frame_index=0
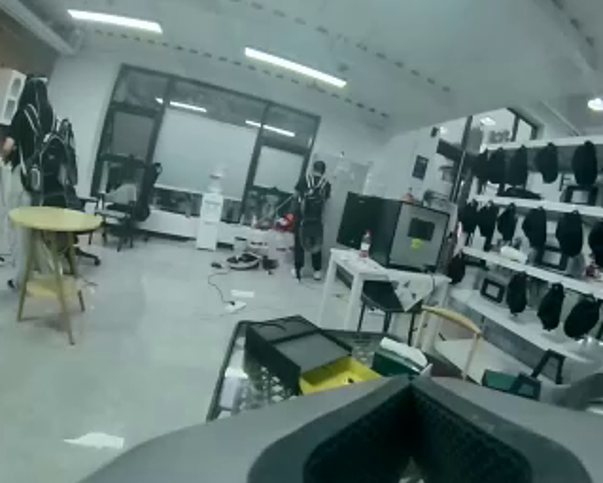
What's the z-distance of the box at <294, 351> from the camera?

Approximately 0.78 m

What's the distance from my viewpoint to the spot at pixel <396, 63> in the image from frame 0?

Approximately 2.90 m

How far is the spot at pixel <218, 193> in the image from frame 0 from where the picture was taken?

Approximately 4.46 m

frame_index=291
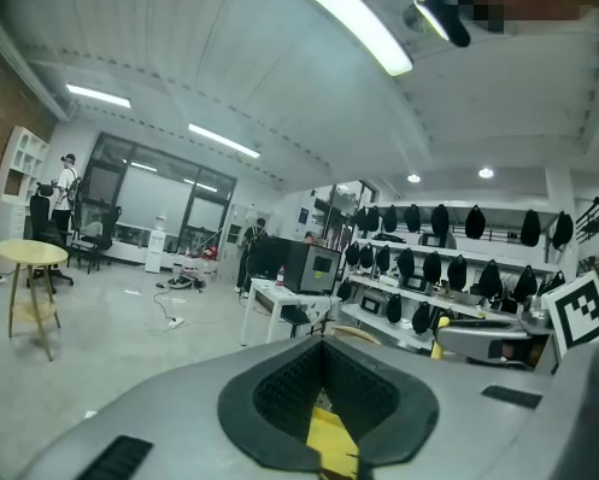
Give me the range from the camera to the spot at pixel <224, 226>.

Approximately 4.24 m

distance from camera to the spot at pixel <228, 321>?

Approximately 2.25 m

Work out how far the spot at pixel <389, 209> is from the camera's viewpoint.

Approximately 1.67 m

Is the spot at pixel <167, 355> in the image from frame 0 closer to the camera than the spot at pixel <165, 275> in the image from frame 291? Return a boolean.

True

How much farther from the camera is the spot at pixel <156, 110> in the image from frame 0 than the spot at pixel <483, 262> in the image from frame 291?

3.43 m

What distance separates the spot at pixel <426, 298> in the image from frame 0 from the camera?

Approximately 1.88 m

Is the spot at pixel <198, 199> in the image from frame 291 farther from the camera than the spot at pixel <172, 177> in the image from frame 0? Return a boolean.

False

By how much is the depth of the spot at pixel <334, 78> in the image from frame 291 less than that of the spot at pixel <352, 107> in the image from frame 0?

3.29 m

